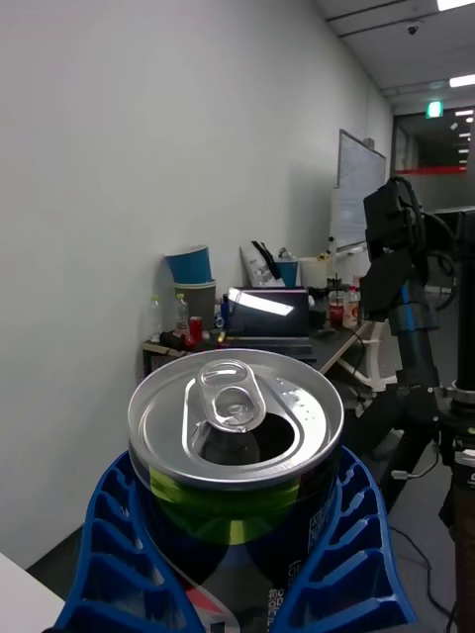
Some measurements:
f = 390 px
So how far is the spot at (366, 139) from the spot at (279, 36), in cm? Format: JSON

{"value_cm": 241.6}

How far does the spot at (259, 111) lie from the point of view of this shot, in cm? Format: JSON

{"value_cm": 236.7}

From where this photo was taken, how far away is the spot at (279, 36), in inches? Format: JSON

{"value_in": 98.1}

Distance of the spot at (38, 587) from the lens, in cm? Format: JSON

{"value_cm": 45.9}

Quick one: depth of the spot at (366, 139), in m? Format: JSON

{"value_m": 4.531}

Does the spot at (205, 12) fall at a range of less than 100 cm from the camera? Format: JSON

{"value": false}

